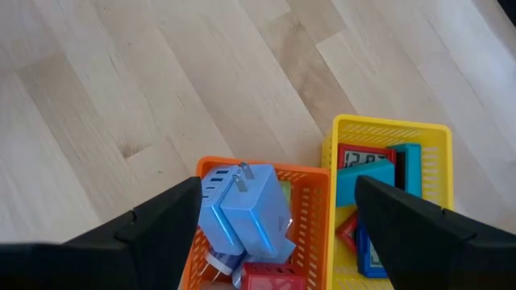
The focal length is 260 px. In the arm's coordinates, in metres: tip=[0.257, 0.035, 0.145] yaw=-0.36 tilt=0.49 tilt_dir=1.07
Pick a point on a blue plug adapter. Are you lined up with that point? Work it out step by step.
Blue plug adapter: pixel (241, 214)
Spot straight below the gripper: (263, 184)
Gap right in the image ≈ -0.016 m
Gap up in the image ≈ -0.020 m
Image right, in the arm's axes = (cos(yaw), sin(yaw)) = (cos(-0.36), sin(-0.36)) = (0.936, -0.352)
Image up, in the arm's axes = (-sin(yaw), cos(yaw)) = (0.352, 0.936)
Move = gap right × image right + gap up × image up = -0.016 × (0.936, -0.352) + (-0.020) × (0.352, 0.936) = (-0.022, -0.013) m
Goal = tip + move = (0.257, 0.035) + (-0.022, -0.013) = (0.235, 0.022) m
Length of the move = √((-0.022)² + (-0.013)²) = 0.026 m
Lined up (within 0.02 m)? 0.026 ≥ 0.02, so no
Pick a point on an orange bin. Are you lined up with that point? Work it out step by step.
Orange bin: pixel (300, 170)
Spot straight below the gripper: (263, 184)
Gap right in the image ≈ 0.033 m
Gap up in the image ≈ 0.011 m
Image right, in the arm's axes = (cos(yaw), sin(yaw)) = (cos(-0.36), sin(-0.36)) = (0.936, -0.352)
Image up, in the arm's axes = (-sin(yaw), cos(yaw)) = (0.352, 0.936)
Move = gap right × image right + gap up × image up = 0.033 × (0.936, -0.352) + 0.011 × (0.352, 0.936) = (0.035, -0.001) m
Goal = tip + move = (0.257, 0.035) + (0.035, -0.001) = (0.292, 0.034) m
Length of the move = √(0.035² + (-0.001)²) = 0.035 m
Lined up (within 0.02 m)? 0.035 ≥ 0.02, so no
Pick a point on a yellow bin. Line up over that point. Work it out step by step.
Yellow bin: pixel (387, 125)
Spot straight below the gripper: (263, 184)
Gap right in the image ≈ 0.113 m
Gap up in the image ≈ 0.051 m
Image right, in the arm's axes = (cos(yaw), sin(yaw)) = (cos(-0.36), sin(-0.36)) = (0.936, -0.352)
Image up, in the arm's axes = (-sin(yaw), cos(yaw)) = (0.352, 0.936)
Move = gap right × image right + gap up × image up = 0.113 × (0.936, -0.352) + 0.051 × (0.352, 0.936) = (0.124, 0.008) m
Goal = tip + move = (0.257, 0.035) + (0.124, 0.008) = (0.381, 0.043) m
Length of the move = √(0.124² + 0.008²) = 0.124 m
Lined up to begin with (within 0.02 m)? 0.124 ≥ 0.02, so no
